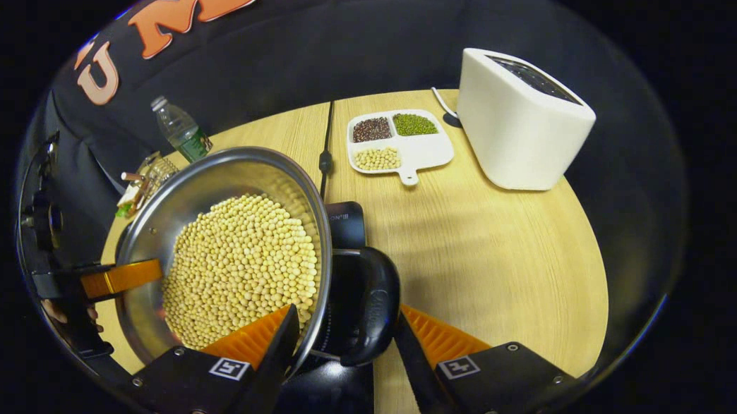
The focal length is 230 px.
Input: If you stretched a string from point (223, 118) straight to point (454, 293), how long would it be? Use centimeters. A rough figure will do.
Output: ~62 cm
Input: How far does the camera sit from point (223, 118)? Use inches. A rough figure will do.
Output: ~17 in
